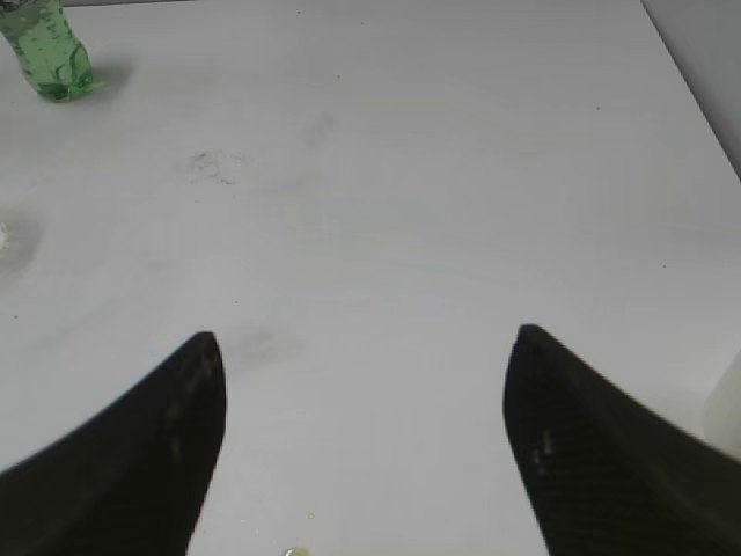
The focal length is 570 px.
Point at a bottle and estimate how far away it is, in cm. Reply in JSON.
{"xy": [54, 64], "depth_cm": 52.0}
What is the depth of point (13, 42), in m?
0.50
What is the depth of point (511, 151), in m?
0.47
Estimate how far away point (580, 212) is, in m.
0.43
